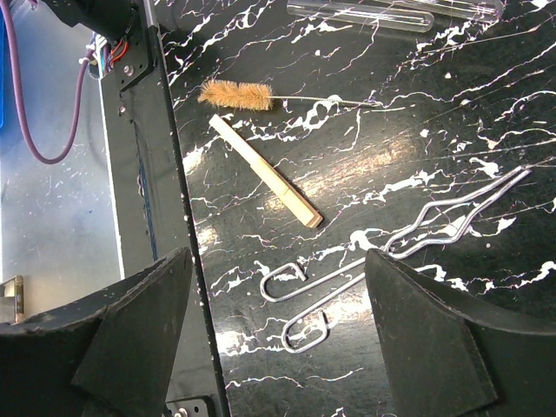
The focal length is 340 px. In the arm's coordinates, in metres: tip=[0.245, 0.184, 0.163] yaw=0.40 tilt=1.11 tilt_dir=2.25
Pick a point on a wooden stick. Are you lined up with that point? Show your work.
Wooden stick: pixel (281, 187)
Spot straight below the gripper: (369, 262)
Gap right in the picture: about -0.075 m
Gap up in the picture: about 0.071 m
Picture right, in the arm's axes = (cos(yaw), sin(yaw)) = (cos(0.40), sin(0.40)) = (0.921, 0.389)
Picture up, in the arm's axes = (-sin(yaw), cos(yaw)) = (-0.389, 0.921)
Move = gap right * picture right + gap up * picture up = -0.075 * (0.921, 0.389) + 0.071 * (-0.389, 0.921) = (-0.097, 0.036) m
Goal = tip + move = (0.245, 0.184) + (-0.097, 0.036) = (0.148, 0.220) m
Distance to move = sqrt((-0.097)^2 + 0.036^2) = 0.103 m
Lined up (within 0.02 m)? 0.103 >= 0.02, so no
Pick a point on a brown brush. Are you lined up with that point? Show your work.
Brown brush: pixel (248, 95)
Spot straight below the gripper: (369, 262)
Gap right in the picture: about -0.111 m
Gap up in the picture: about 0.170 m
Picture right, in the arm's axes = (cos(yaw), sin(yaw)) = (cos(0.40), sin(0.40)) = (0.921, 0.389)
Picture up, in the arm's axes = (-sin(yaw), cos(yaw)) = (-0.389, 0.921)
Move = gap right * picture right + gap up * picture up = -0.111 * (0.921, 0.389) + 0.170 * (-0.389, 0.921) = (-0.168, 0.113) m
Goal = tip + move = (0.245, 0.184) + (-0.168, 0.113) = (0.077, 0.297) m
Distance to move = sqrt((-0.168)^2 + 0.113^2) = 0.202 m
Lined up (within 0.02 m)? 0.202 >= 0.02, so no
